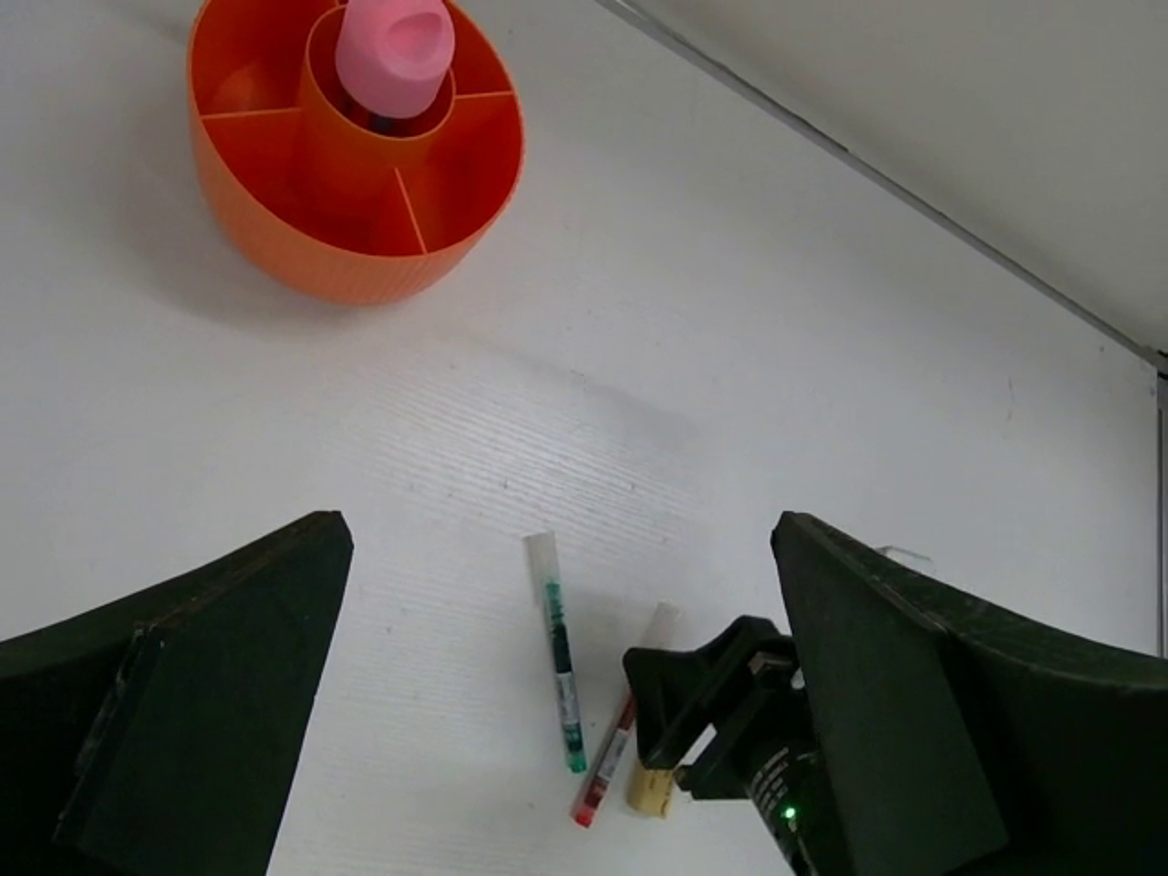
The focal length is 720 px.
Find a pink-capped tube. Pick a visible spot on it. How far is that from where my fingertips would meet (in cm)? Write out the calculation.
Where the fingertips would meet: pixel (561, 526), depth ≈ 14.9 cm
Pink-capped tube: pixel (395, 46), depth ≈ 26.6 cm
Ahead = object depth − fingertip depth = 26.6 − 14.9 = 11.7 cm
Right of the fingertips ≈ -6.7 cm
Down from the fingertips ≈ -16.7 cm
Straight-line distance = √(ahead² + right² + down²) = √(11.7² + (-6.7)² + (-16.7)²) = 21.5 cm
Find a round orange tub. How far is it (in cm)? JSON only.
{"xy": [356, 165], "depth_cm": 31.4}
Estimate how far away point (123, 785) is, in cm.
7.9
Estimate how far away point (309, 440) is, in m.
0.378
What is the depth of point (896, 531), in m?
0.574
